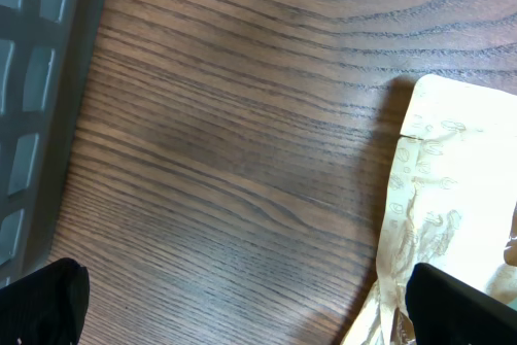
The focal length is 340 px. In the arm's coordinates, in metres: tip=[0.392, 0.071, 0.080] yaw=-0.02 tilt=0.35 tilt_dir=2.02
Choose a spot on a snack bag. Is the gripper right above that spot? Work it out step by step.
Snack bag: pixel (478, 217)
Where the gripper would land: (267, 201)
Error right in the picture ≈ 0.081 m
Error up in the picture ≈ 0.010 m (as if seen from straight overhead; perspective puts the point's pixel below the landing spot)
Picture right, in the arm's axes = (cos(yaw), sin(yaw)) = (cos(-0.02), sin(-0.02)) = (1.000, -0.020)
Picture up, in the arm's axes = (-sin(yaw), cos(yaw)) = (0.020, 1.000)
Move = error right × picture right + error up × picture up = 0.081 × (1.000, -0.020) + 0.010 × (0.020, 1.000) = (0.081, 0.008) m
Goal = tip + move = (0.392, 0.071) + (0.081, 0.008) = (0.473, 0.079) m
Length of the move = √(0.081² + 0.008²) = 0.081 m
Lined up (within 0.02 m)? 0.081 ≥ 0.02, so no
